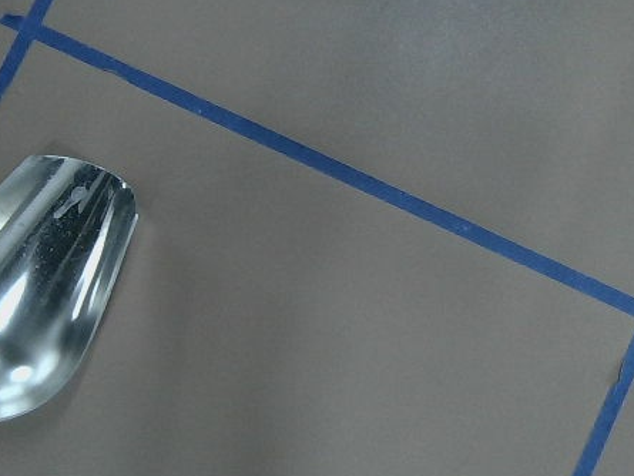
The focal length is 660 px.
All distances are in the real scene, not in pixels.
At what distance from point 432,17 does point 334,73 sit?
0.222ft

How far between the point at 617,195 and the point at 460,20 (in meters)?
0.139

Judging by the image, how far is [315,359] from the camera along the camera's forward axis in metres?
0.382

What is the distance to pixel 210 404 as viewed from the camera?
38.1cm

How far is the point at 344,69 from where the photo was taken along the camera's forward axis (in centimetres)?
38.8

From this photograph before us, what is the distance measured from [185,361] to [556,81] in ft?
0.894

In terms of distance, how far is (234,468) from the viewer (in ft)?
1.247

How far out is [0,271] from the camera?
35.9cm

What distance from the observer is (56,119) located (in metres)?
0.386

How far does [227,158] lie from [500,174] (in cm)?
16.1

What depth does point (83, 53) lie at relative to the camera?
0.387 meters

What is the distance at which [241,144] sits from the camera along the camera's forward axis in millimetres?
386

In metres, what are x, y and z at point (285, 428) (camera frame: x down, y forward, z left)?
(0.109, 0.381, 0.018)

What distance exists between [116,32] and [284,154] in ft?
0.407

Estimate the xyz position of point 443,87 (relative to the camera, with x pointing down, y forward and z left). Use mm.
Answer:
(-89, 389, -75)

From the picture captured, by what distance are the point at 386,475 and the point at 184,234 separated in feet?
0.594

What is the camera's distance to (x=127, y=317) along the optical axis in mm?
384

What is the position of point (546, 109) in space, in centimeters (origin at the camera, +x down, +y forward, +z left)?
(-7.6, 38.9, -13.5)
